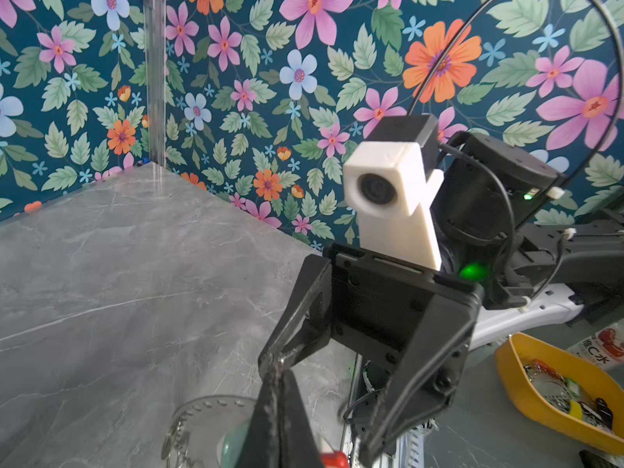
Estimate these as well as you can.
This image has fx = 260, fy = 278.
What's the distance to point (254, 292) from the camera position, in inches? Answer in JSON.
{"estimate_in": 21.2}

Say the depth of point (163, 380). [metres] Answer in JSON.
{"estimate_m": 0.366}

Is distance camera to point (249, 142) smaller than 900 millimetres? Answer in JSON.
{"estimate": true}

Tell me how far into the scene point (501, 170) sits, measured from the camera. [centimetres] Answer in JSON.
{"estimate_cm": 18.8}

